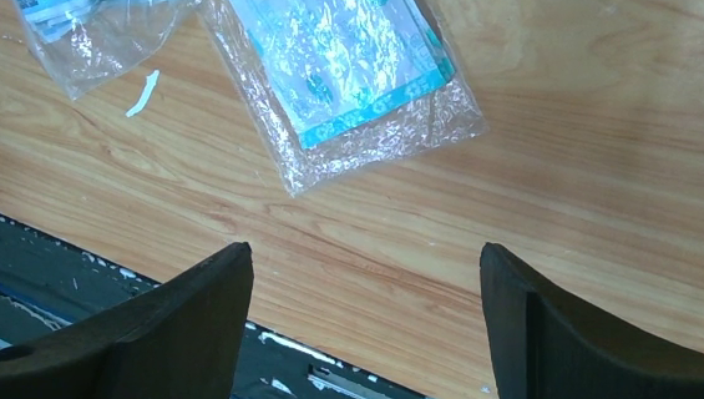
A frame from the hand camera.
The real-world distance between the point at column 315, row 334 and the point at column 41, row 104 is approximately 18 cm.
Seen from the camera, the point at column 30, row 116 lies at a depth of 28 cm.
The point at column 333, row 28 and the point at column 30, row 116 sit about 19 cm from each other.
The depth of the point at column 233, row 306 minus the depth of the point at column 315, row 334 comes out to -14 cm.
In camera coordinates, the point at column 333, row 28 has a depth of 18 cm.
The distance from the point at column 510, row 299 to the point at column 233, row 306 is 7 cm.
